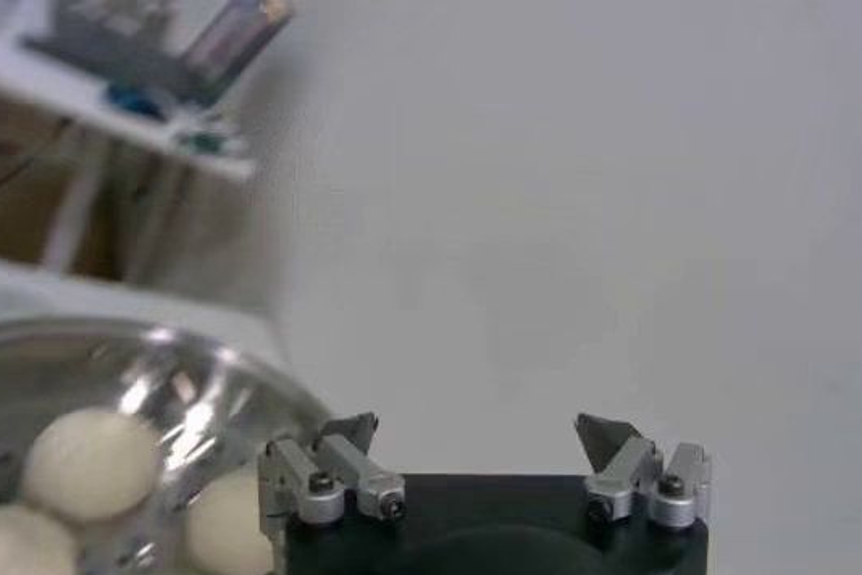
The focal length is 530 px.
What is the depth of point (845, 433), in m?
0.33
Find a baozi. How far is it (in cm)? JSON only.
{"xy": [91, 465], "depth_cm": 33.1}
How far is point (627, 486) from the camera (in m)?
0.15
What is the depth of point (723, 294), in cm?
39.7
